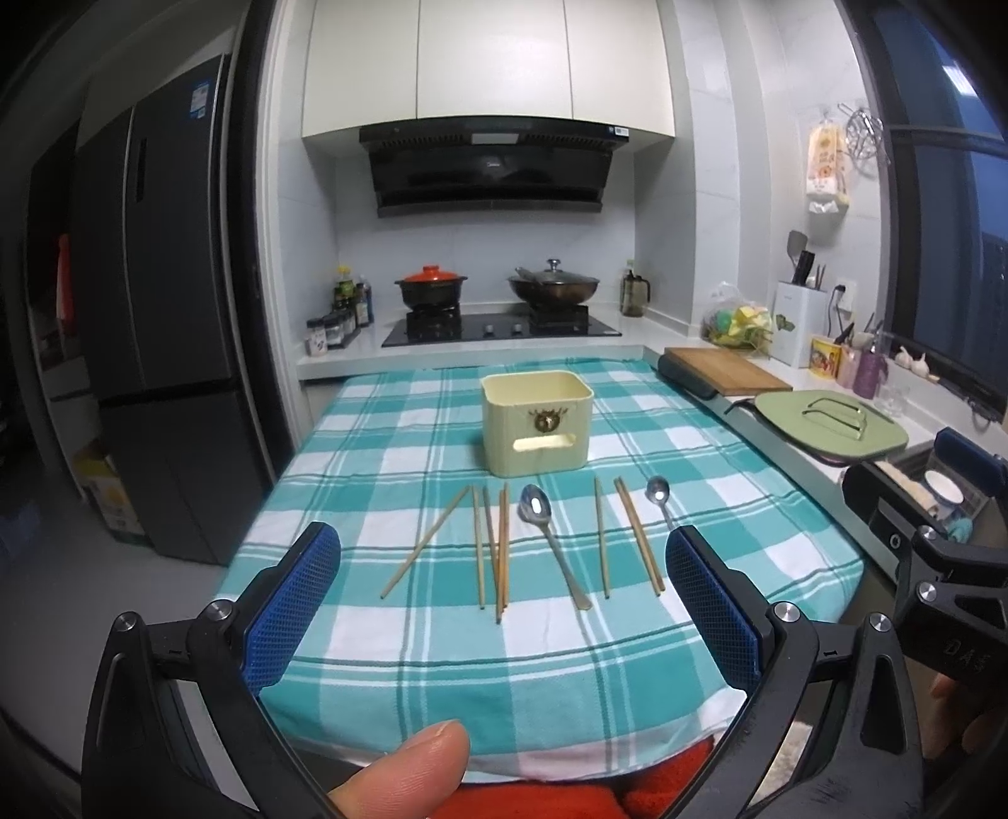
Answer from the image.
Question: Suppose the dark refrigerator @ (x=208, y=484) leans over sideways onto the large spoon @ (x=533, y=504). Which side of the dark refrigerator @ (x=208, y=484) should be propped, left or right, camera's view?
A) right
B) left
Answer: A) right

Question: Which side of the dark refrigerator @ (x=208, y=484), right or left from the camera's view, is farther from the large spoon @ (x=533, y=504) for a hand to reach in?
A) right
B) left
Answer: B) left

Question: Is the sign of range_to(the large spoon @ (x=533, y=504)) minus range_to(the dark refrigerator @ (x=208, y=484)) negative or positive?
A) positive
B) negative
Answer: B) negative

